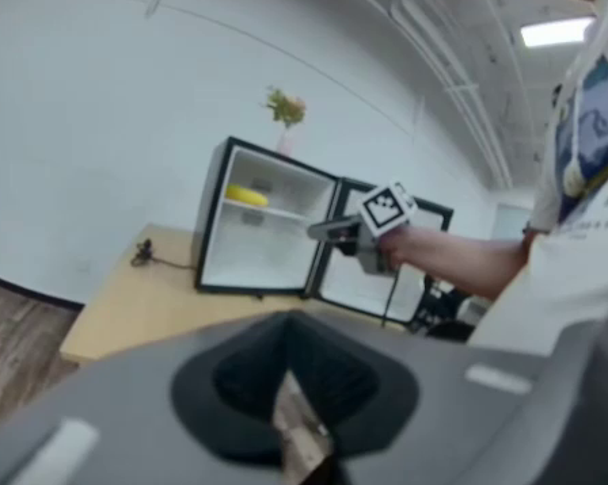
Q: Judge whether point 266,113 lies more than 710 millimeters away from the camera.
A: yes
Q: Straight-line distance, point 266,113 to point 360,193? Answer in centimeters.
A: approx. 97.0 centimeters
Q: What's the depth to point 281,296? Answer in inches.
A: approx. 30.7 inches
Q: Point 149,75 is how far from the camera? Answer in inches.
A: approx. 29.5 inches
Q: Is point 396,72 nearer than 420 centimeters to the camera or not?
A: yes
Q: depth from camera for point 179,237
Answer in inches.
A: approx. 38.9 inches
